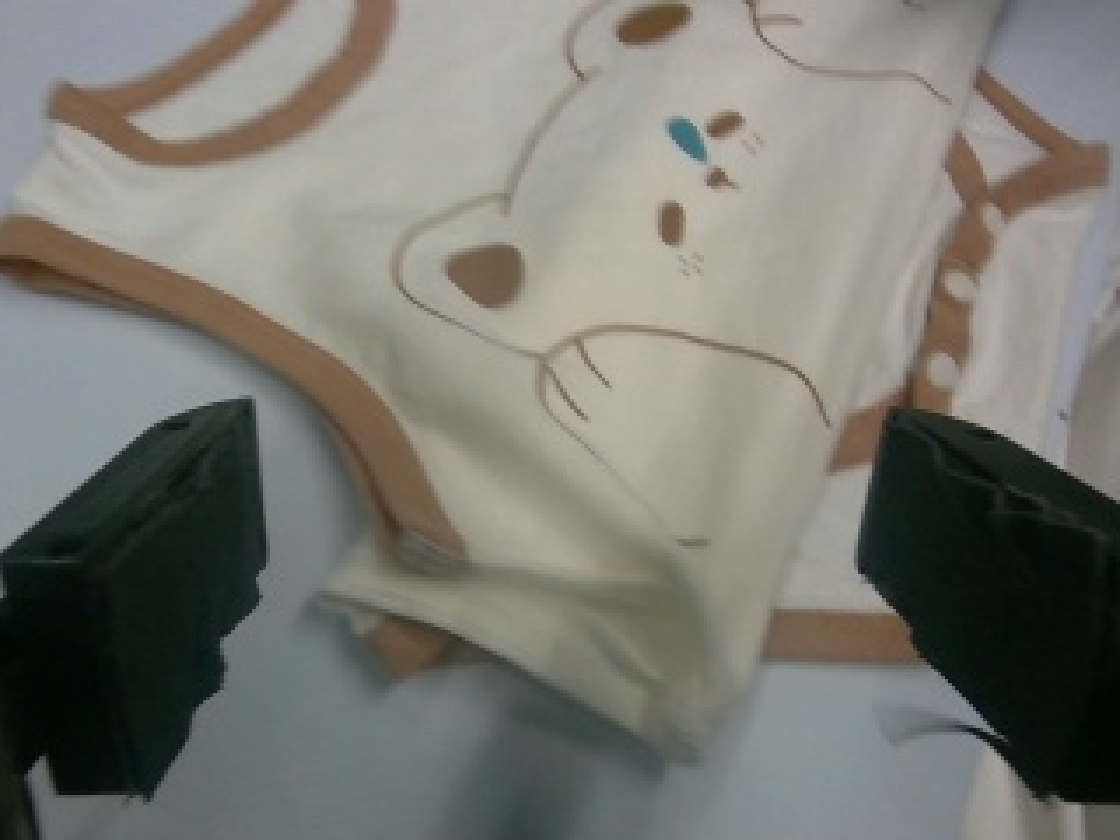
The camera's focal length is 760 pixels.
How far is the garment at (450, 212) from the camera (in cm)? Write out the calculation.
Physical span ≈ 22.1 cm
Edges: (144, 80), (860, 390)
Span in the image = √((860 − 144)² + (390 − 80)²) = 780 px
Distance = focal length × physical span ÷ span in the image = 760 × 22.1 ÷ 780 = 21.5 cm
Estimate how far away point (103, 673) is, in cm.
6.3
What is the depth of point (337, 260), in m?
0.199
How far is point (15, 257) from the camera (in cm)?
19.2
